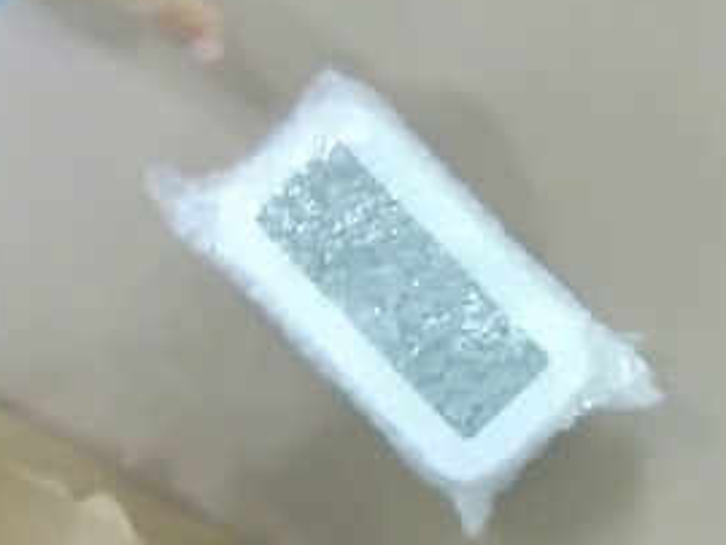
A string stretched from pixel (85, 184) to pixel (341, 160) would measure 13.4 centimetres.
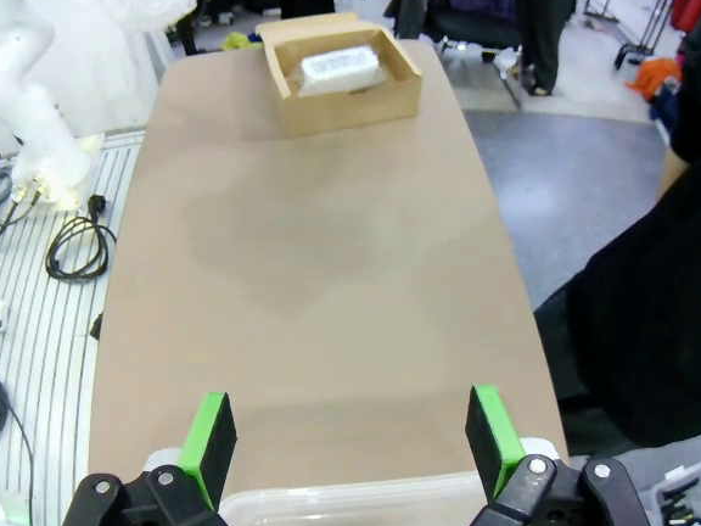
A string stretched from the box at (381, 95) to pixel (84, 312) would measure 65.0 centimetres.
